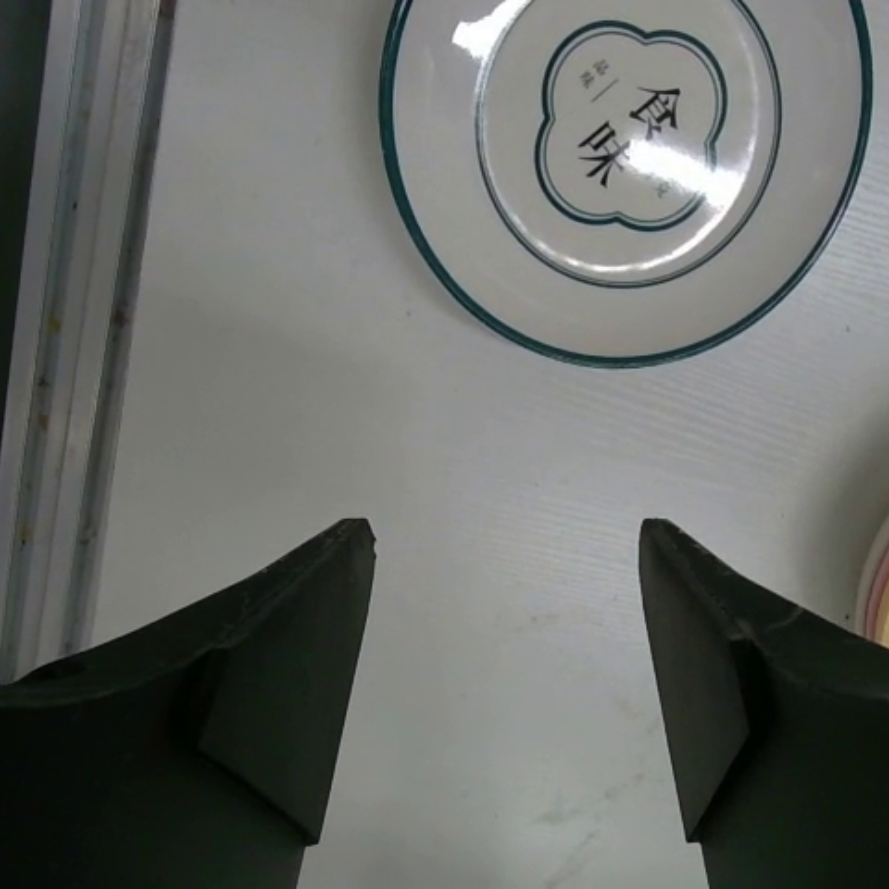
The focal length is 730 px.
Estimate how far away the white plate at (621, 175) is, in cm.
27.7
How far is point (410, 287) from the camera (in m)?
0.294
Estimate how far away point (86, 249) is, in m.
0.295
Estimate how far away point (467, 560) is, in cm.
33.8
